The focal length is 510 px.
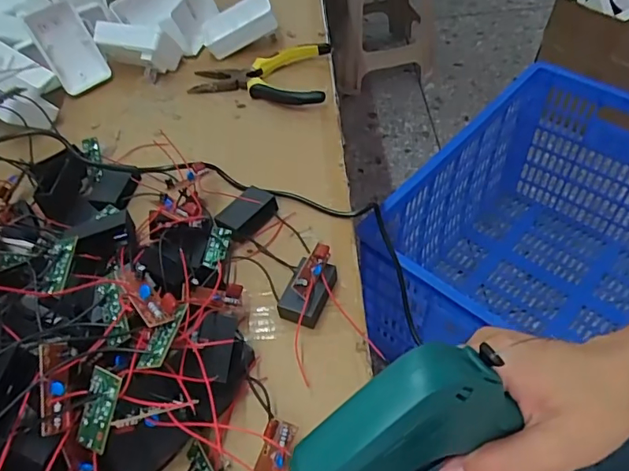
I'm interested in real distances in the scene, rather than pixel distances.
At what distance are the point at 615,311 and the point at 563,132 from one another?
435 mm

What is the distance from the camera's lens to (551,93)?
1.13 m

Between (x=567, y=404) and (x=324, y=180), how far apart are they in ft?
0.94

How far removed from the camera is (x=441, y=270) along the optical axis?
128.0 centimetres

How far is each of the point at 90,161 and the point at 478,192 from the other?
1003 millimetres

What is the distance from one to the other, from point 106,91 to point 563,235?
3.827 ft

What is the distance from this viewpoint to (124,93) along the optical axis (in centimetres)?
58.1

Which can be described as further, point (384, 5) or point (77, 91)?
point (384, 5)

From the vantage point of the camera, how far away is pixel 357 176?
1535 millimetres

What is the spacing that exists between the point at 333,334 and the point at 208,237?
13.1 centimetres

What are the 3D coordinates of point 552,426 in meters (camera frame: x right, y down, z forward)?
(0.116, 0.093, 0.248)

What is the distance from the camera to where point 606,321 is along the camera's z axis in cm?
115.4

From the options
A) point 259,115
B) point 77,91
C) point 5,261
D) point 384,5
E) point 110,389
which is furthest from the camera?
point 384,5

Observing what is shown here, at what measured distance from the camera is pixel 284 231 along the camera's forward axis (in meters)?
0.43

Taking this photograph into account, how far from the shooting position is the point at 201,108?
547 mm

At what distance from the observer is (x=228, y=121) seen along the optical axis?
1.754 feet

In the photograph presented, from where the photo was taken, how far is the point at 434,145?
1581 mm

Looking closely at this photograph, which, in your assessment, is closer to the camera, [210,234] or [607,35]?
[210,234]

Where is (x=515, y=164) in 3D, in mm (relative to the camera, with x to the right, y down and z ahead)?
(525, -187, 1329)

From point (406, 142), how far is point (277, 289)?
4.227 feet

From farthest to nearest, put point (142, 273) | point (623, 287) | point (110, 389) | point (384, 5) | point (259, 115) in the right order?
point (384, 5)
point (623, 287)
point (259, 115)
point (142, 273)
point (110, 389)

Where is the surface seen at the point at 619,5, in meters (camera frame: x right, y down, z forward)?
(0.811, -0.612, 1.348)
